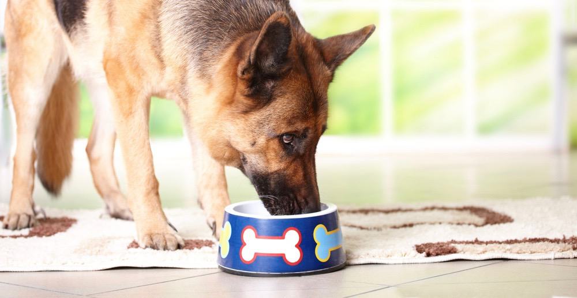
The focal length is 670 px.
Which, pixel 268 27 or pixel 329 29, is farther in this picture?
pixel 329 29

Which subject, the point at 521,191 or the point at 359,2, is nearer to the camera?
the point at 521,191

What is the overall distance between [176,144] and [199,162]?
20.6ft

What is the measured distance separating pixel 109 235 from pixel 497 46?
8.04m

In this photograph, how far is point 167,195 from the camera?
15.3 feet

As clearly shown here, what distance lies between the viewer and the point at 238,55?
230 centimetres

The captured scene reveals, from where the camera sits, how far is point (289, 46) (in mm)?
2119

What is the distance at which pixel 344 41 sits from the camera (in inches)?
97.3

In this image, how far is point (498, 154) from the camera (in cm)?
890

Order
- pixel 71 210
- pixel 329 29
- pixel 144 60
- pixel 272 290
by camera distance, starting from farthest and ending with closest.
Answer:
pixel 329 29 → pixel 71 210 → pixel 144 60 → pixel 272 290

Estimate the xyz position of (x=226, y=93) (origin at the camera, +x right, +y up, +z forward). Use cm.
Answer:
(-21, 19, 232)

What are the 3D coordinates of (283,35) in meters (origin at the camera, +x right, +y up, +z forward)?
(-0.02, 0.34, 2.02)

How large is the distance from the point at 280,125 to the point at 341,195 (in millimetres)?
2332

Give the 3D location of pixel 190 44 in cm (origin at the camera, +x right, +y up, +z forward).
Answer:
(-37, 39, 250)

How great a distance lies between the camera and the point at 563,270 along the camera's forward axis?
2.01 m

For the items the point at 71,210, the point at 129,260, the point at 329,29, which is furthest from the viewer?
the point at 329,29

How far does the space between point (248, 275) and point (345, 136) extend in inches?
294

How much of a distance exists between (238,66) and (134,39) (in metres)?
0.58

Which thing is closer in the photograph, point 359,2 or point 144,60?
point 144,60

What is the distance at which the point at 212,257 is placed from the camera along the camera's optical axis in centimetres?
229

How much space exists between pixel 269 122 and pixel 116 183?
1.51 m

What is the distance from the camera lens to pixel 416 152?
924cm

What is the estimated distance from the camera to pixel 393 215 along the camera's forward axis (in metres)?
3.20
